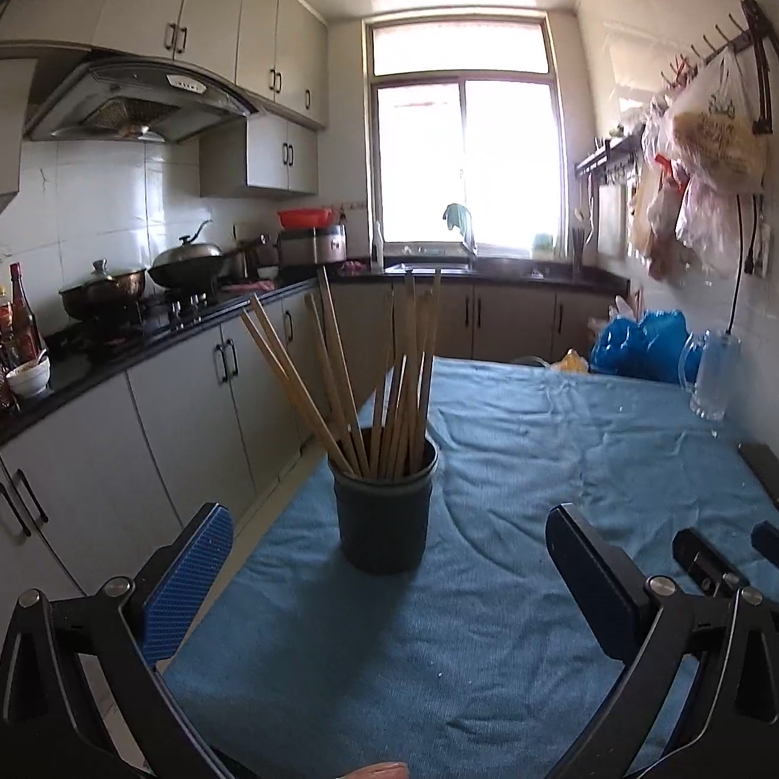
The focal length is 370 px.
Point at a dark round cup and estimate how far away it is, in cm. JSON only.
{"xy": [383, 513], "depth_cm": 25.3}
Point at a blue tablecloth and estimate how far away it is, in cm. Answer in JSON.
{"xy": [514, 453], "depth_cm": 44.0}
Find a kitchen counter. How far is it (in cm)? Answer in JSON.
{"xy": [111, 356], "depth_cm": 71.3}
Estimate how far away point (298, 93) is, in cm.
142.3
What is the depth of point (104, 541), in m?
0.644
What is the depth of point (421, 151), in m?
1.876
